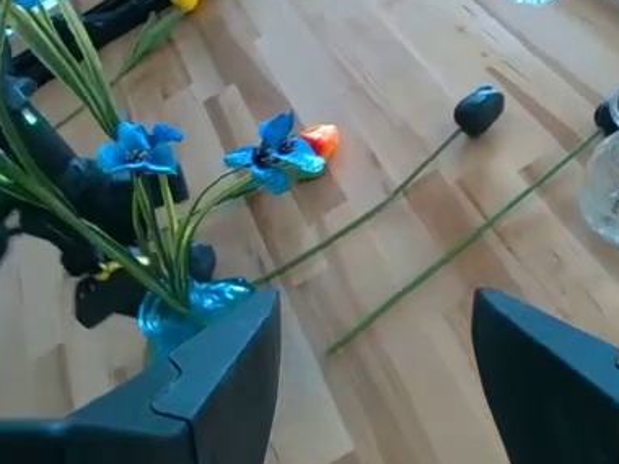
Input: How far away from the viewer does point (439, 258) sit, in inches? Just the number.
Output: 16.8
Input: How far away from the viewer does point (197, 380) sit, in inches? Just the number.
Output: 2.7
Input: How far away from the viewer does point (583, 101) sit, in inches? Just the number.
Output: 17.5
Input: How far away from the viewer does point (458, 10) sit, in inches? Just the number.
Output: 21.5
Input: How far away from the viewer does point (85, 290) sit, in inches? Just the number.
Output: 13.6
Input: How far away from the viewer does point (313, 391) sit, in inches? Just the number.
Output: 16.3
